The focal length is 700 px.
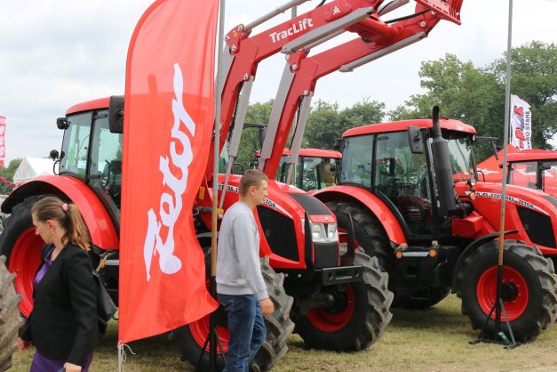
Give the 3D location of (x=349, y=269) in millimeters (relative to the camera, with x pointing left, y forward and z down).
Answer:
(-711, 6941, 831)

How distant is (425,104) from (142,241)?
143 ft

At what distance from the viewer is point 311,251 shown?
670 cm

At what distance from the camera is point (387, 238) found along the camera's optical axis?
348 inches

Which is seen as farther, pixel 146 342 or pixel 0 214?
pixel 0 214

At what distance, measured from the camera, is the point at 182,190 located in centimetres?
508

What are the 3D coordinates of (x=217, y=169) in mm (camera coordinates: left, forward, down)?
(479, 5472, -128)

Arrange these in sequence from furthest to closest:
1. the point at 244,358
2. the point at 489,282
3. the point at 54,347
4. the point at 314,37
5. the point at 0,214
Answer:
1. the point at 0,214
2. the point at 489,282
3. the point at 314,37
4. the point at 244,358
5. the point at 54,347

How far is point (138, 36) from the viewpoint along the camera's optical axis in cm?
490

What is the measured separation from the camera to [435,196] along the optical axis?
881 centimetres

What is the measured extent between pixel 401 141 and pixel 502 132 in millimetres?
31820

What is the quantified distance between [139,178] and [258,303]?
123cm

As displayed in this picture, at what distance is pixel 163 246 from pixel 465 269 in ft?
15.4

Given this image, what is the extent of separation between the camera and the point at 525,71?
4683cm

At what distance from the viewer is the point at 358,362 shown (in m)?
6.80

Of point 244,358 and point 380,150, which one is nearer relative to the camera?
point 244,358

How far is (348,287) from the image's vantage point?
7.35 m

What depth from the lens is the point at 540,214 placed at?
883 centimetres

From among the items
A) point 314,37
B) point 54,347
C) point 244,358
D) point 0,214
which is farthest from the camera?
point 0,214

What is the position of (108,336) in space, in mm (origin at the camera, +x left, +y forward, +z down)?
(1886, 7819, 1676)

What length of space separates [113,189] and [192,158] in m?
2.28

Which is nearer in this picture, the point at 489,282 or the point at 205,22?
the point at 205,22

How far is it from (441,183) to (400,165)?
0.91 meters
